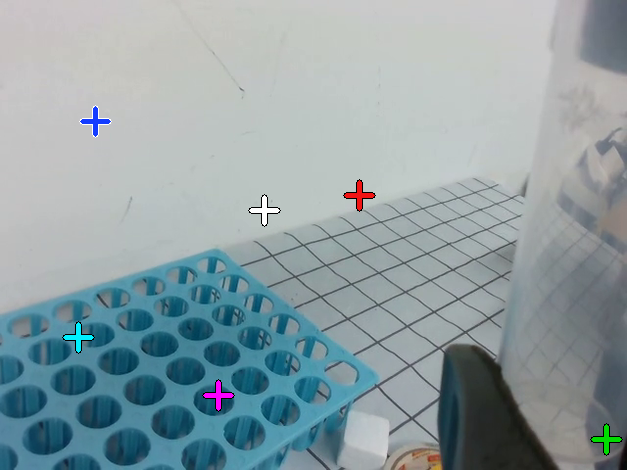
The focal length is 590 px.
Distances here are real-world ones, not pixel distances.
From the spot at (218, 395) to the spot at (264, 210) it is 28.9 centimeters.
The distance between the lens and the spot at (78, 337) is 44.2 centimeters.
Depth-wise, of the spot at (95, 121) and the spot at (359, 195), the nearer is the spot at (95, 121).
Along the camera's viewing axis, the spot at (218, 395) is 41.9 centimeters out.
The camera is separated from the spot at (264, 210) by 67.1 centimeters.
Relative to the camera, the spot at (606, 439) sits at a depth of 11.2 centimeters.
